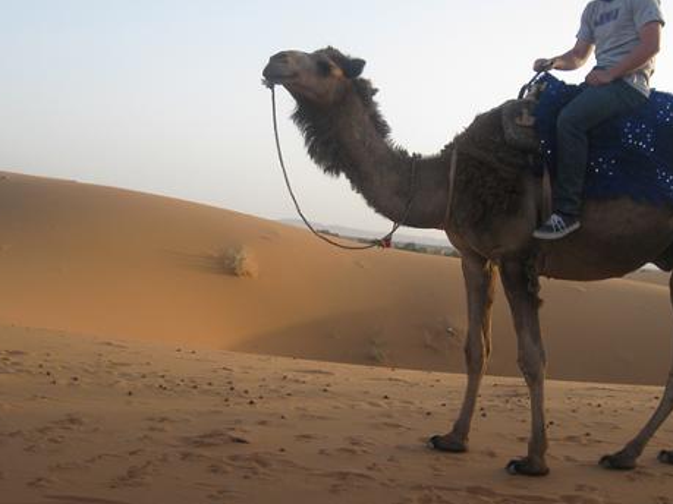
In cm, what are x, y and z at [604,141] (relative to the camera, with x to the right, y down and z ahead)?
(184, -76, 533)

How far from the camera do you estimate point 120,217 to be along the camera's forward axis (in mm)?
26176

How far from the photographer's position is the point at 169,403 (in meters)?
7.14

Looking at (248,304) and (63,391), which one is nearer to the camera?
(63,391)

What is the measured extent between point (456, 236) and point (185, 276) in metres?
17.1

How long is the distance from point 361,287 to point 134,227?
774 cm

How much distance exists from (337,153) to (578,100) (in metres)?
1.71

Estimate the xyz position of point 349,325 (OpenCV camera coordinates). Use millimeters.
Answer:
(351, 1943, 20721)

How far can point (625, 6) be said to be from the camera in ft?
17.6

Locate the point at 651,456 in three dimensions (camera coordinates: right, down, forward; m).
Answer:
(2.39, 1.55, 5.91)

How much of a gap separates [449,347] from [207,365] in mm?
10365

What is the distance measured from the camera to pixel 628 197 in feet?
17.3

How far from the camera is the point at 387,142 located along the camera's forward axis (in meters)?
5.84

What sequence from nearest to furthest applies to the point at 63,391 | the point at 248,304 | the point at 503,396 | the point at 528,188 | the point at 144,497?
the point at 144,497
the point at 528,188
the point at 63,391
the point at 503,396
the point at 248,304

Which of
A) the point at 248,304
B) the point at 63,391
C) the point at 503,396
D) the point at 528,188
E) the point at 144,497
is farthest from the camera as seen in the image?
the point at 248,304

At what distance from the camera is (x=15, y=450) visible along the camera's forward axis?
4853 millimetres

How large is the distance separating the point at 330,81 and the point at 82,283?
16023mm

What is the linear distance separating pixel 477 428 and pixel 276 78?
3328 millimetres

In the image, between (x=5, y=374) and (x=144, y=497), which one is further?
(x=5, y=374)

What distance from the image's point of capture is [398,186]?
18.6 ft

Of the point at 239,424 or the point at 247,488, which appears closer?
the point at 247,488

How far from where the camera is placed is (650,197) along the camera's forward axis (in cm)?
527

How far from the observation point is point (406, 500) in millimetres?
4355
